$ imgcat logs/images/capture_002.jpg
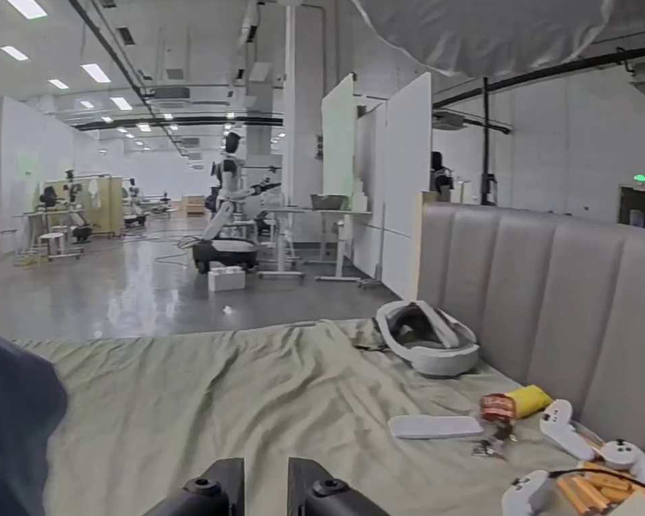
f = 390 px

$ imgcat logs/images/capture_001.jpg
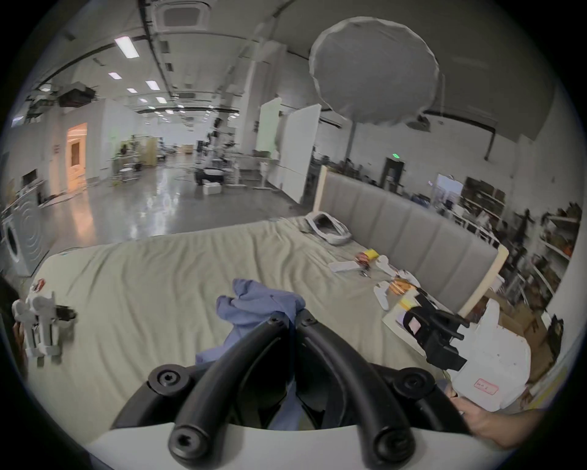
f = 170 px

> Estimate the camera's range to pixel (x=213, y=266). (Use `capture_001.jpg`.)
622 millimetres.
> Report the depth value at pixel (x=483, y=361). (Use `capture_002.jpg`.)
817 millimetres.
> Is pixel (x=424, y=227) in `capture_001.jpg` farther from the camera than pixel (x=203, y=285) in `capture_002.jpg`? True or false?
False.
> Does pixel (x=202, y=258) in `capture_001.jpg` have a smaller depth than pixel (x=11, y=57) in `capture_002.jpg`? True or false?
True.
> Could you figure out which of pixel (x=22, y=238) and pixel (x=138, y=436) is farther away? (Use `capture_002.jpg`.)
Pixel (x=22, y=238).
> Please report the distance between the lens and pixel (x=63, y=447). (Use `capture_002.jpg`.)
423 millimetres.
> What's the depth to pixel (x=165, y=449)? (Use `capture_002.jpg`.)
468 millimetres.
